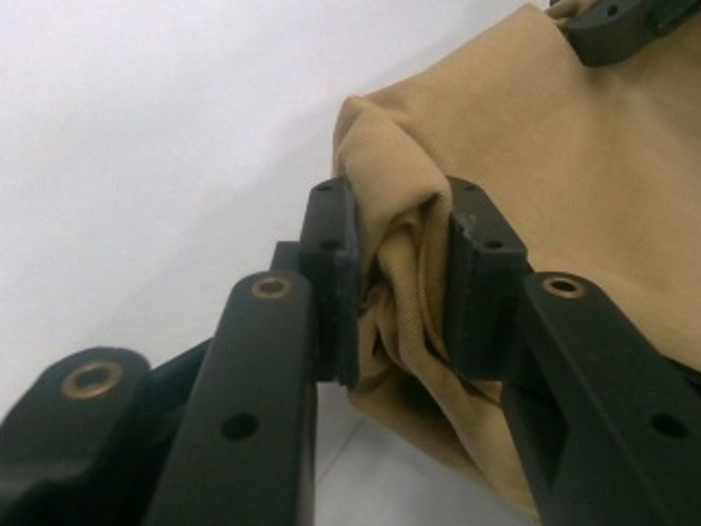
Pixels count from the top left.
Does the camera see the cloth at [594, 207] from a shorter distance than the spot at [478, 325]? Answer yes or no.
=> No
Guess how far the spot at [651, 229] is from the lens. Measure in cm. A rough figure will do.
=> 14 centimetres
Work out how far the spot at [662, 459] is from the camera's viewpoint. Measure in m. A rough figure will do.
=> 0.05 metres
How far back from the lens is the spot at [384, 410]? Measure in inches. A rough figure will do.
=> 4 inches
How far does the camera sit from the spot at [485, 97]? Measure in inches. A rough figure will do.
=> 5 inches
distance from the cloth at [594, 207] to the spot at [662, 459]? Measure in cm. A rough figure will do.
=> 11 centimetres
